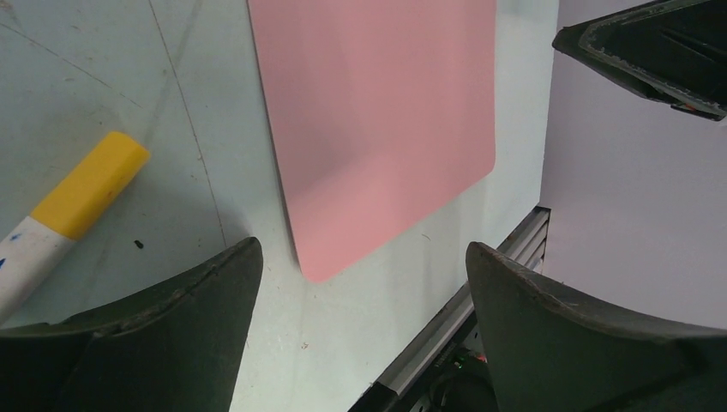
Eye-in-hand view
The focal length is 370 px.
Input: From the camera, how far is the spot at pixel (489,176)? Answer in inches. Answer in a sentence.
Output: The distance between the lens and the spot at pixel (489,176) is 13.2 in.
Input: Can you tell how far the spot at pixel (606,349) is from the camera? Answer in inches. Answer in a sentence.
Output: From where the picture was taken, the spot at pixel (606,349) is about 2.5 in away.
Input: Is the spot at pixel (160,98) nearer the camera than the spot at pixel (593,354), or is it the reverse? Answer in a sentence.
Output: The spot at pixel (160,98) and the spot at pixel (593,354) differ in depth, and the closer of them is the spot at pixel (593,354).
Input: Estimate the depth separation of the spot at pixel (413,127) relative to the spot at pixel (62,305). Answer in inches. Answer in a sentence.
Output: The difference in camera distance, the spot at pixel (413,127) minus the spot at pixel (62,305), is 4.6 in.
